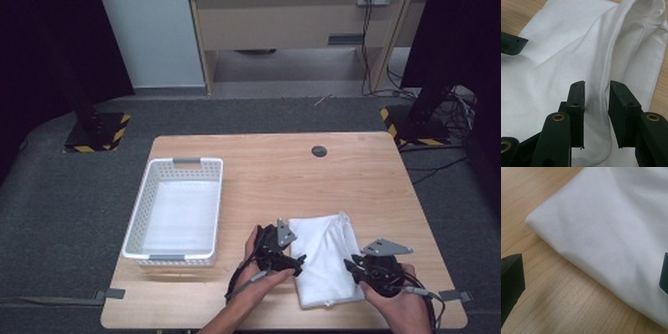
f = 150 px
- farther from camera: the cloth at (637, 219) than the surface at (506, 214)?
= no
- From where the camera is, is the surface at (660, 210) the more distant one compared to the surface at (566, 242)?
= yes
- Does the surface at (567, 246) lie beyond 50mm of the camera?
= yes
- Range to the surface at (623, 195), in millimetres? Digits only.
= 146
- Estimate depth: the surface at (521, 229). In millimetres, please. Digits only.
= 150
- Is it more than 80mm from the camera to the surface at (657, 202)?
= yes
